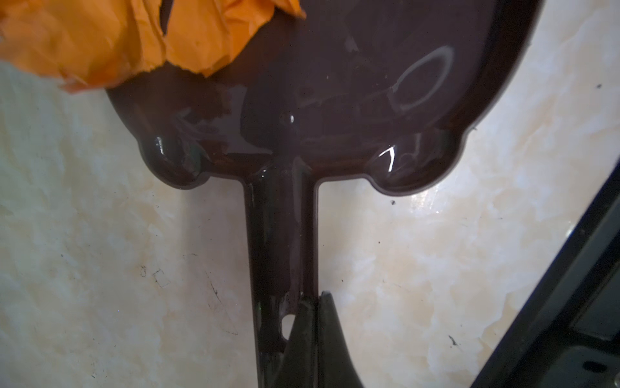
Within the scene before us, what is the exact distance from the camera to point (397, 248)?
12.3 centimetres

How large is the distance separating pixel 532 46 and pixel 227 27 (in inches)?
4.79

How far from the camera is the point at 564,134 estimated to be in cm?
9.5

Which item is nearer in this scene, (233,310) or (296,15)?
(296,15)

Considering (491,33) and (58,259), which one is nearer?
(491,33)

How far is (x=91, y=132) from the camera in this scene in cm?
13.5

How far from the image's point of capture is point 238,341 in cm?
16.7

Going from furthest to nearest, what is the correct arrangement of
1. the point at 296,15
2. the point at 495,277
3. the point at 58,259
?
1. the point at 58,259
2. the point at 495,277
3. the point at 296,15

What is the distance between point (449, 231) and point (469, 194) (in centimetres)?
2.1

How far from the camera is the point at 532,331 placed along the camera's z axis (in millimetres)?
123

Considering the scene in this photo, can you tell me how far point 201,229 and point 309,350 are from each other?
0.360 feet

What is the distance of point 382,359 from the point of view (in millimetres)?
149

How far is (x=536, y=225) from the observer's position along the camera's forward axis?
0.353 ft

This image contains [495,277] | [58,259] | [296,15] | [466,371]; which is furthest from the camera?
[58,259]

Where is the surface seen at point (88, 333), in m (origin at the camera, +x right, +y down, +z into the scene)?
(-0.205, 0.127, 0.198)

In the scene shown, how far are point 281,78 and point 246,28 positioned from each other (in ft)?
0.069

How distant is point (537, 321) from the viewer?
12.1 cm

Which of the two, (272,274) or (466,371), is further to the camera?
(466,371)

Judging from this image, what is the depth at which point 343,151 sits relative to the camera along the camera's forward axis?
10.2cm

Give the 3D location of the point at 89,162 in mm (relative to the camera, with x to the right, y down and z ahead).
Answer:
(-147, -14, 142)

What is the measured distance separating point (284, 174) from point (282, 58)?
47 mm

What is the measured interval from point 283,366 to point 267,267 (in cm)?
4.9

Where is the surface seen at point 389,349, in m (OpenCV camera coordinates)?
(0.051, 0.103, 0.145)
